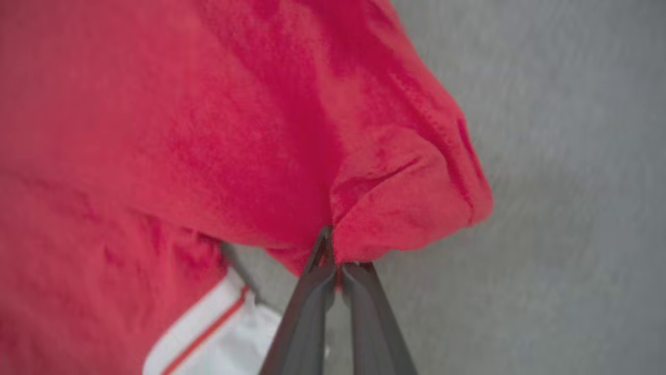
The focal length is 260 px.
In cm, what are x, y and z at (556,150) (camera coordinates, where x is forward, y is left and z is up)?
(12.8, -11.6, 1.9)

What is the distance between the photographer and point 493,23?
12.0cm

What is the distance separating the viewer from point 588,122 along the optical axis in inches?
4.99

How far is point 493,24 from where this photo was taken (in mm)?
120

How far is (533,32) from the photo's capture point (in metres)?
0.12

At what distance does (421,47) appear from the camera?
0.12 m

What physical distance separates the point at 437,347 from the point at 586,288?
0.09 m

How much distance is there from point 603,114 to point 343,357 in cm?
19.1

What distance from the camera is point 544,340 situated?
0.14 meters

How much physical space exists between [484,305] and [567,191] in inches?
2.96

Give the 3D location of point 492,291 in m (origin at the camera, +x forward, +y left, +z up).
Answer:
(0.135, -0.087, -0.056)

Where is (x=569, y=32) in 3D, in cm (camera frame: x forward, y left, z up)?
(12.2, -12.0, 7.8)

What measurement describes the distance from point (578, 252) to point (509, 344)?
0.210ft

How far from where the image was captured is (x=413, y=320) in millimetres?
138

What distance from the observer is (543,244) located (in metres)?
0.13

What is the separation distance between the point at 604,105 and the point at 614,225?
6.6 centimetres

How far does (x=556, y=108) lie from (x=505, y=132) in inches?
1.20

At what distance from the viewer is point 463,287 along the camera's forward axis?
135mm
